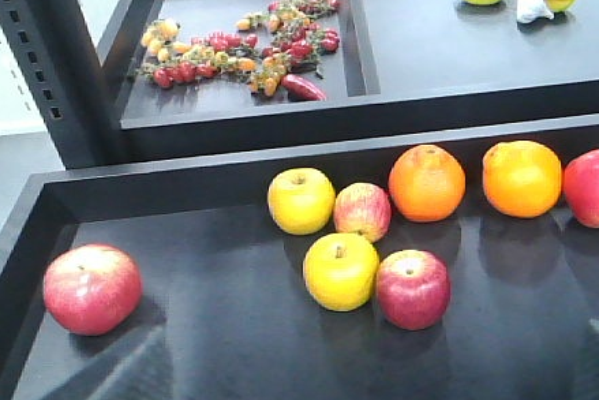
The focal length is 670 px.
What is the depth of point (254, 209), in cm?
85.0
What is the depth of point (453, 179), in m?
0.78
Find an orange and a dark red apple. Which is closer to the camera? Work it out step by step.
Orange: pixel (426, 179), depth ≈ 76.6 cm
Dark red apple: pixel (93, 283), depth ≈ 66.2 cm
Compare the depths: 66.2 < 76.6
Closer to the camera: dark red apple
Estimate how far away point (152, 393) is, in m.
0.10
